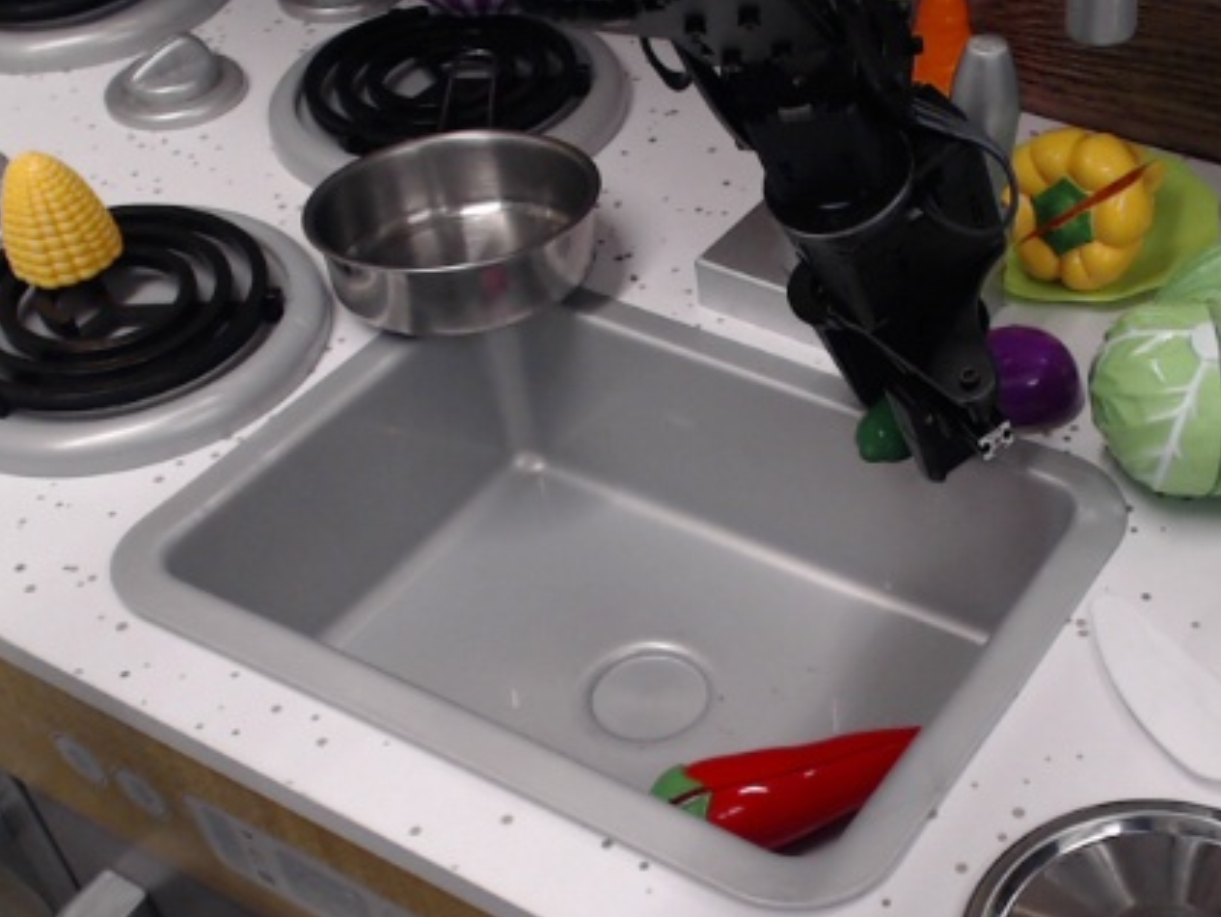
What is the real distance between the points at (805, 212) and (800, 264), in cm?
7.1
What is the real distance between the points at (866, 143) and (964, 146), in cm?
3.7
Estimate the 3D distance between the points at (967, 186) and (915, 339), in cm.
4.4
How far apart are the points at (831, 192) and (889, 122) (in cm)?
2.3
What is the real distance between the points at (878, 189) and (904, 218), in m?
0.018
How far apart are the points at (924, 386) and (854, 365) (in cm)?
6.5
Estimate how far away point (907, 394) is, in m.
0.492
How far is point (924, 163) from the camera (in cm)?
45.3
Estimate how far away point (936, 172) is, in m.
0.454
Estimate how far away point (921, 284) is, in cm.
48.3
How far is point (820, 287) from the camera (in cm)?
52.0
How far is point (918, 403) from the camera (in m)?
0.489
